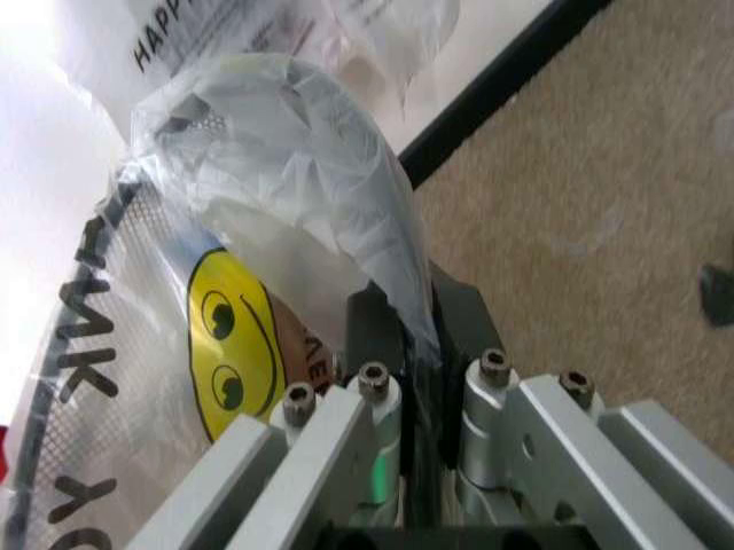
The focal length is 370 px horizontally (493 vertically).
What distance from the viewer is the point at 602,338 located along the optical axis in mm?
329

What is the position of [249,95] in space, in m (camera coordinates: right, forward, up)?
(-0.042, 0.139, 0.052)

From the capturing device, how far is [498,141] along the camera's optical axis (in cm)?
45.0

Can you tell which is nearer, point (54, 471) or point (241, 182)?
point (241, 182)

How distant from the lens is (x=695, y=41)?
34.3cm

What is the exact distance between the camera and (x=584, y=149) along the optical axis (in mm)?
384

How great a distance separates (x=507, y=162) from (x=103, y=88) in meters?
0.412

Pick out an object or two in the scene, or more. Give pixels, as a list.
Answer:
- yellow smiley [229,345]

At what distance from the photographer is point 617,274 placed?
336 millimetres

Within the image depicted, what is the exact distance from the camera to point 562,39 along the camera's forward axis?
419mm

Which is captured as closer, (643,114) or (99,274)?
(99,274)

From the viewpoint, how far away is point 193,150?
0.159 meters

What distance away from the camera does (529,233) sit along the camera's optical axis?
39.8cm

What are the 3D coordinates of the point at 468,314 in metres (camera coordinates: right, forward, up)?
(0.030, 0.105, -0.008)

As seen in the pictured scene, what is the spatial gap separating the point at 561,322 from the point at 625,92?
18.9 cm

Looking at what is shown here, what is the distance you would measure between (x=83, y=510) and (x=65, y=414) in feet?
0.122

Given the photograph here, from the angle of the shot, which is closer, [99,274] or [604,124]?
[99,274]

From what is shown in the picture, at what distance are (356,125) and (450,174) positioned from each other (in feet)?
1.264
